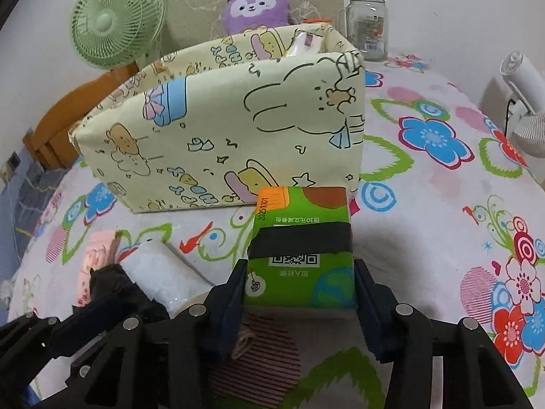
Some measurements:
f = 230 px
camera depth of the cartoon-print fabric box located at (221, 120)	10.3 centimetres.
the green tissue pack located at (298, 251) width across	5.0 centimetres.
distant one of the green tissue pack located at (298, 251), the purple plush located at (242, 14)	The purple plush.
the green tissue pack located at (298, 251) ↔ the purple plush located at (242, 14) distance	44.7 centimetres.
